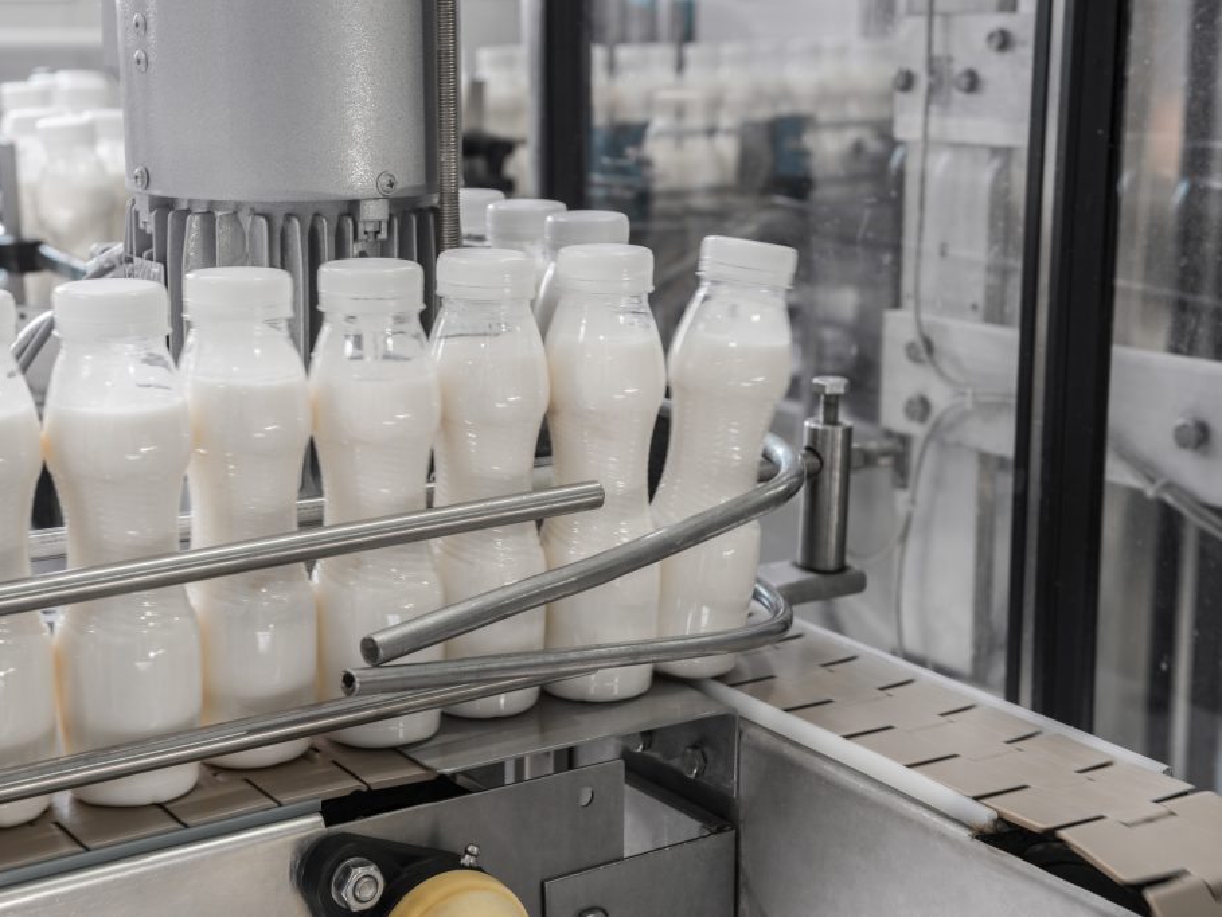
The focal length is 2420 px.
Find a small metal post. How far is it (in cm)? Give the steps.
Location: (826, 482)
Opposite edges: (822, 573), (831, 377)
Apparent size = √((831 - 822)² + (573 - 377)²) = 196 px
True size ≈ 8.7 cm
Depth = focal length · true size / apparent size = 2420 · 8.7 / 196 = 107.4 cm
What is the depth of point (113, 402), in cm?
77.2
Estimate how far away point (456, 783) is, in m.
0.84
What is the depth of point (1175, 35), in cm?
144.4
